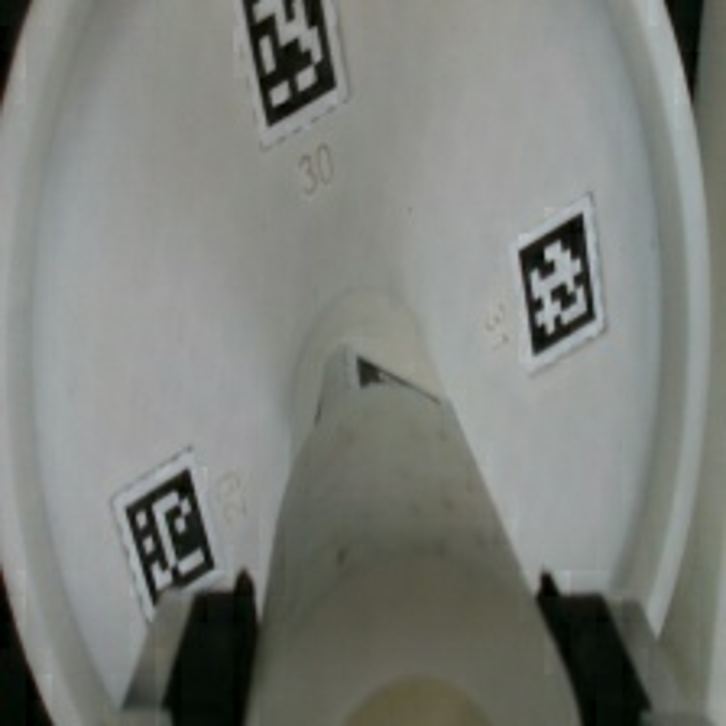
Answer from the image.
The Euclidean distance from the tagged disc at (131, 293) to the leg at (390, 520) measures 10.8 cm.
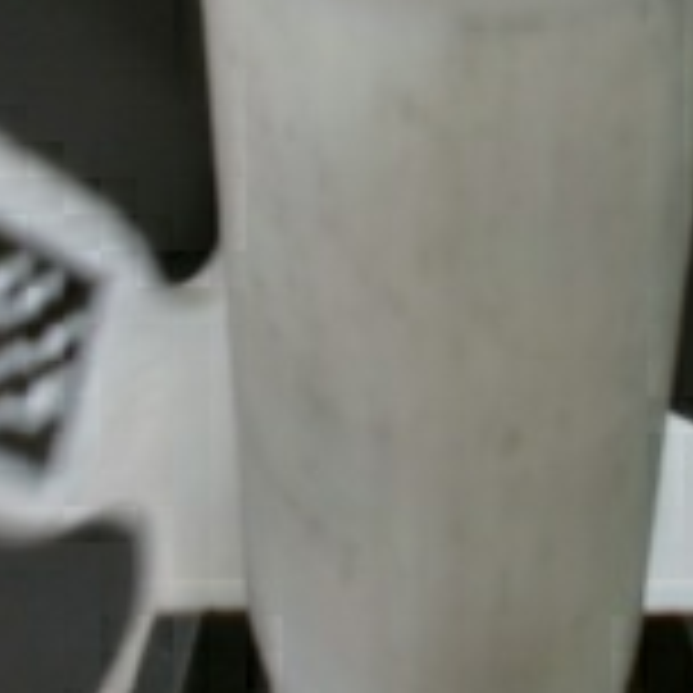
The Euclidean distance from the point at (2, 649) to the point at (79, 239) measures 10.8 cm.
